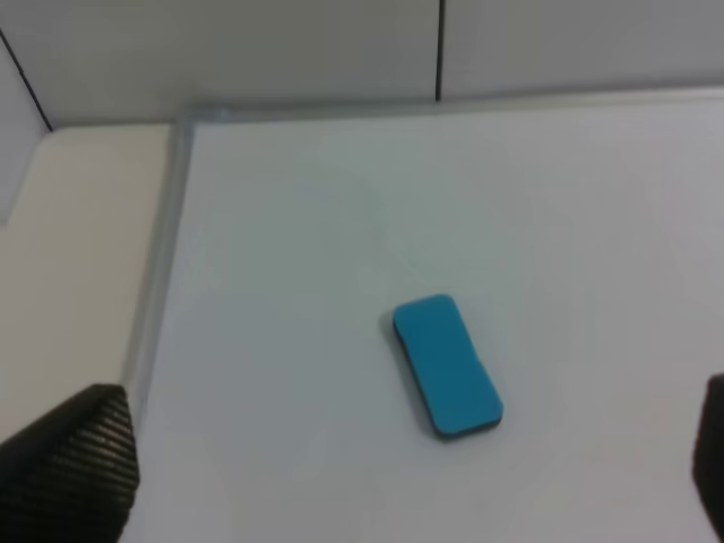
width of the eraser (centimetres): 4.8
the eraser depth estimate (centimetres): 48.7
